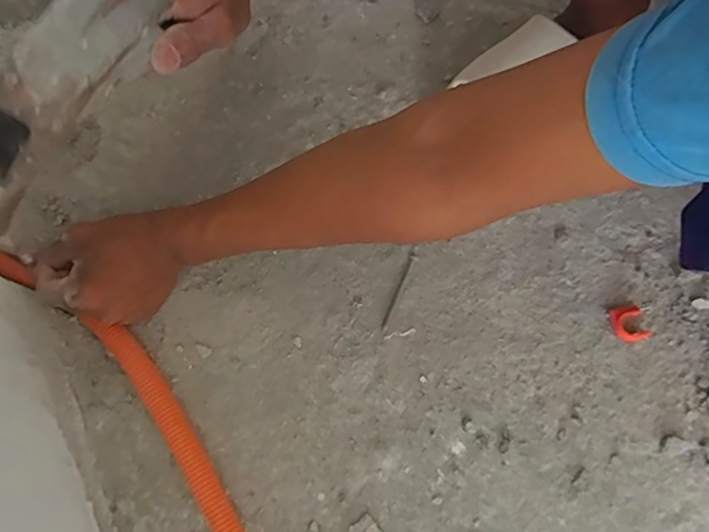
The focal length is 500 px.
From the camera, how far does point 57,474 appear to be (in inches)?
13.35

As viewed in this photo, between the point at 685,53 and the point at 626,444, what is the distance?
34.2 cm

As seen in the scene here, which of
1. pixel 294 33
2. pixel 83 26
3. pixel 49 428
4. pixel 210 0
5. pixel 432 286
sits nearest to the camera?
pixel 83 26

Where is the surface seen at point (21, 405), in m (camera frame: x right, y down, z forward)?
(-0.220, 0.092, 0.333)

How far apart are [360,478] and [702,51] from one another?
344 millimetres

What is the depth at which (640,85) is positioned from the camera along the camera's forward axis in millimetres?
180

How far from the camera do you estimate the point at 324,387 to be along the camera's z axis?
413 mm

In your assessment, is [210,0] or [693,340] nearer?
[210,0]

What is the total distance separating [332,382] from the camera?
1.360 ft

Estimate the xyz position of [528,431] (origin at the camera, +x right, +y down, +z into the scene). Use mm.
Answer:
(141, 134, 409)

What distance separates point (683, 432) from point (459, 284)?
0.22m

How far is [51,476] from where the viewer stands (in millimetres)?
337

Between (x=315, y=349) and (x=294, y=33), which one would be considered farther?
(x=294, y=33)

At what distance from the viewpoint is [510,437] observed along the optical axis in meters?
0.41

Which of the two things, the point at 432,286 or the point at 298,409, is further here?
the point at 432,286

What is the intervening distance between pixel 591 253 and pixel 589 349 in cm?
9.0

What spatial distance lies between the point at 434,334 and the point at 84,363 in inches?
11.33

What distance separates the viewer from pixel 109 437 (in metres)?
0.39

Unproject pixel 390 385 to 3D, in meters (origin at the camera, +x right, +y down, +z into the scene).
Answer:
(0.030, 0.099, 0.416)

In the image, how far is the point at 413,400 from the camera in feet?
1.35

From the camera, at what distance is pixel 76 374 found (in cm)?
39.7

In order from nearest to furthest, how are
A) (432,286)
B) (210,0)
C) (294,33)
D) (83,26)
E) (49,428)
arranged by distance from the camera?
(83,26) < (210,0) < (49,428) < (432,286) < (294,33)

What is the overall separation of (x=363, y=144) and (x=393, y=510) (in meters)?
0.27
